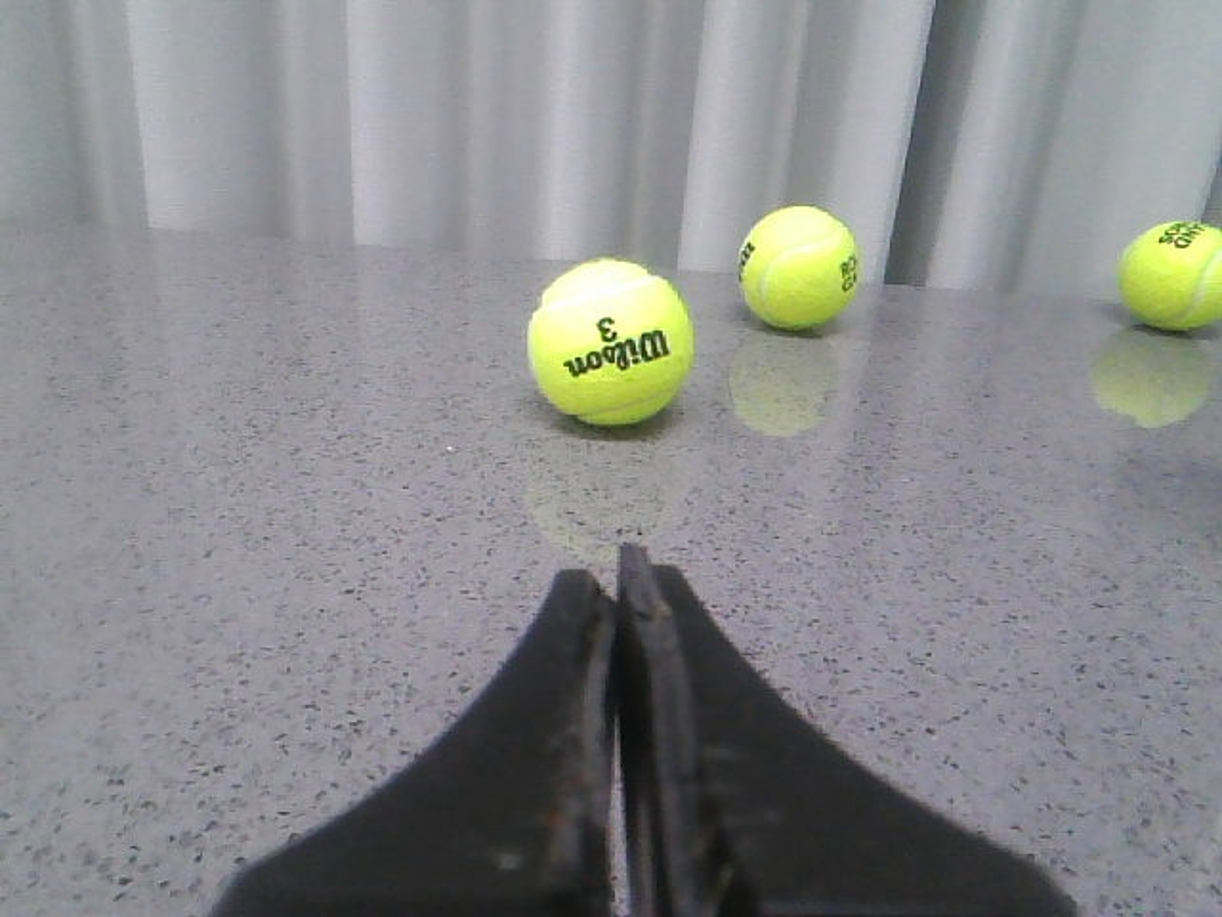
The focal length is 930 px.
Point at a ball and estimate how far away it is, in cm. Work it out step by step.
Position in the image: (608, 335)
Opposite edges: (537, 309), (685, 377)
Size in the image = sqrt((685 - 537)^2 + (377 - 309)^2) = 163 px
Real size ≈ 6.6 cm
Depth = focal length * real size / size in the image = 930 * 6.6 / 163 = 37.7 cm
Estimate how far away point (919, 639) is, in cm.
27.1
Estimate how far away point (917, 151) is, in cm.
65.3
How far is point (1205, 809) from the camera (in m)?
0.22
